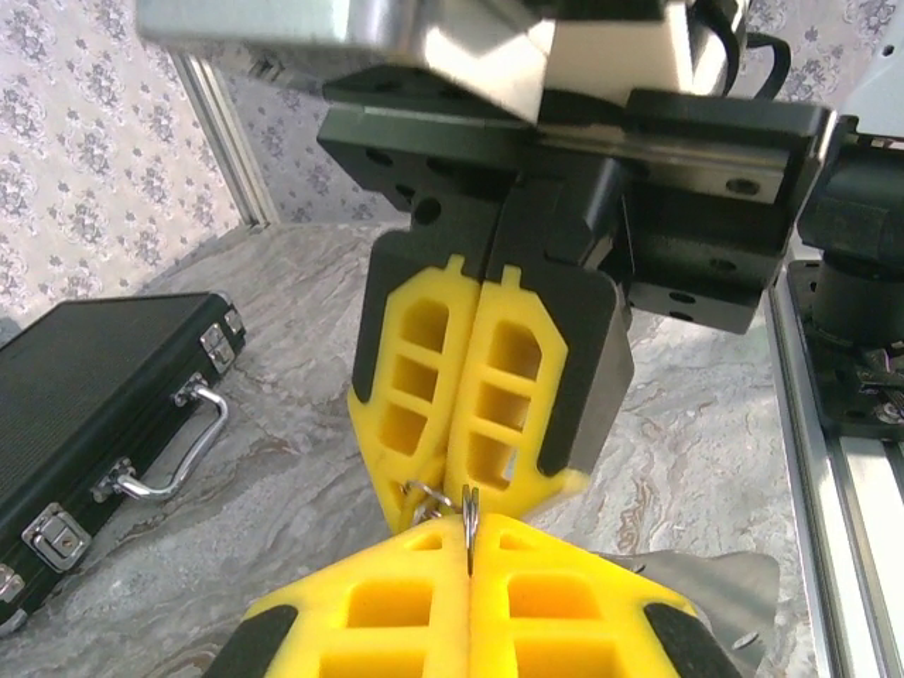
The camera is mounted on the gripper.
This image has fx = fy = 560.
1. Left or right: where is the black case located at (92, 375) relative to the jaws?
left
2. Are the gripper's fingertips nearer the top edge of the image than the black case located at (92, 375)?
no
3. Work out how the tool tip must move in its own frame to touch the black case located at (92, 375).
left: 293 mm; down: 139 mm; forward: 306 mm
